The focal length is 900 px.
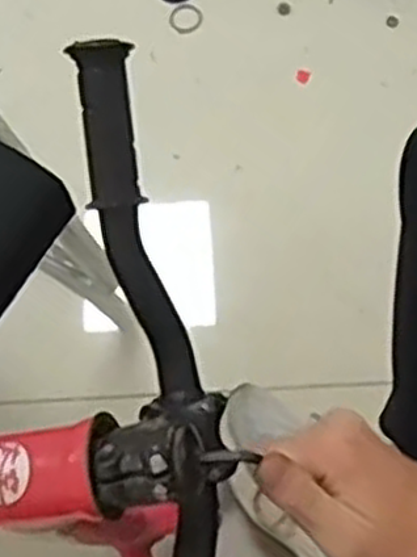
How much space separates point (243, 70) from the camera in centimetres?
112.6

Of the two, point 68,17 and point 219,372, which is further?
point 68,17

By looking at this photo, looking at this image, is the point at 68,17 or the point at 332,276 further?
the point at 68,17

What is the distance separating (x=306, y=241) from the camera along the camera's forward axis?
41.42 inches

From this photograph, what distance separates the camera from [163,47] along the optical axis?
1126mm

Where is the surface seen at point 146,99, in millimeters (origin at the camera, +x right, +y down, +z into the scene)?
(-77, -220, 1096)

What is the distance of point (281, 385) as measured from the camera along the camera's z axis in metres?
0.99

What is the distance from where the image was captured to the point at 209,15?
1.15 metres

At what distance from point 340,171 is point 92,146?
66.6 centimetres

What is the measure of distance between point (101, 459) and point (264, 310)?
0.60 m

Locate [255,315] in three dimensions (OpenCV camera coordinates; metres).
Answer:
(0.050, 0.039, 1.006)

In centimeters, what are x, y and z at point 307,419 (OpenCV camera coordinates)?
(10.0, 14.1, 95.7)

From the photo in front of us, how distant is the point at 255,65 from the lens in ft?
3.71

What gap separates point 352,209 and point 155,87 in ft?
0.93

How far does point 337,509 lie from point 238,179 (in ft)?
2.20

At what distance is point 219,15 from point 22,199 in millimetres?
645

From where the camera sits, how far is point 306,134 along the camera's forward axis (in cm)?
110.5

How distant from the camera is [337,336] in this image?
1.00 meters

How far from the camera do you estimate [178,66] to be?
3.673 feet
